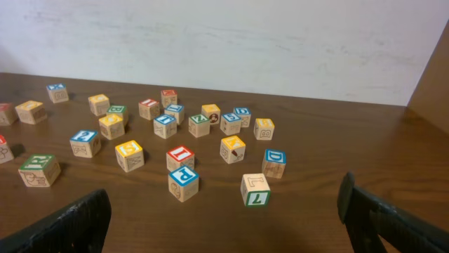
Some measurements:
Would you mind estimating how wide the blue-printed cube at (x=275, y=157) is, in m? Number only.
0.034
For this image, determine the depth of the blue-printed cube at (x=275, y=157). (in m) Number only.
0.345
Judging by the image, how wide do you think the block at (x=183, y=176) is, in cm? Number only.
4.1
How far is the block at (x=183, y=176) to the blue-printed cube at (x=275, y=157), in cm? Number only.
14.1
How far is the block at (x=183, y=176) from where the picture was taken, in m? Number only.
0.292
